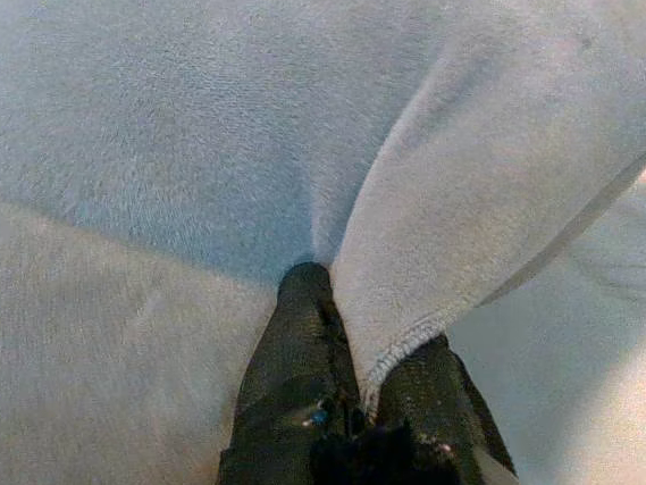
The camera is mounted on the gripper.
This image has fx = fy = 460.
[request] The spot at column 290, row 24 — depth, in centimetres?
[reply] Estimated at 9.9 centimetres.
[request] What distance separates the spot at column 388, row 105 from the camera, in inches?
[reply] About 3.8 inches from the camera.
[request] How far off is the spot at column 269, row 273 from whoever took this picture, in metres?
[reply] Looks like 0.096 metres.
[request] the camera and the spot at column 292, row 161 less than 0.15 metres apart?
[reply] Yes.
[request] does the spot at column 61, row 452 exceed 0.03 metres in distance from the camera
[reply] Yes.
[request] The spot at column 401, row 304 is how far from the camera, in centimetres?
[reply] About 6.9 centimetres from the camera.
